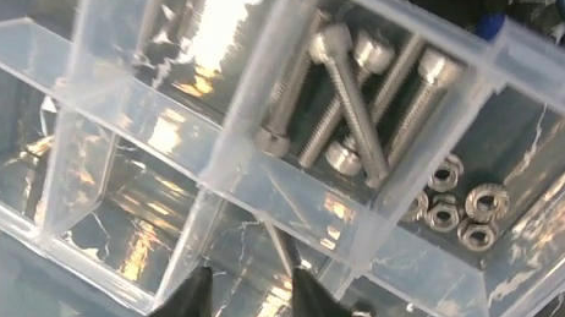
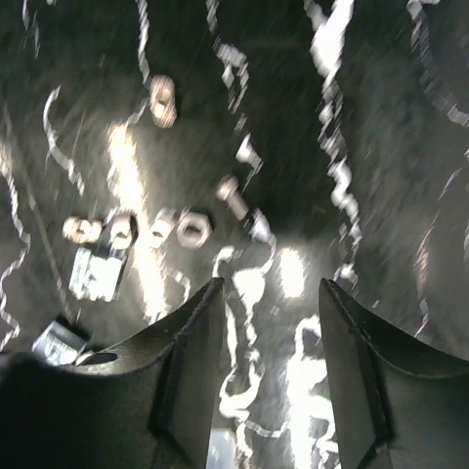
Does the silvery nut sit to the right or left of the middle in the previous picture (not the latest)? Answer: Right
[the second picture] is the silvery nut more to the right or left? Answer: Left
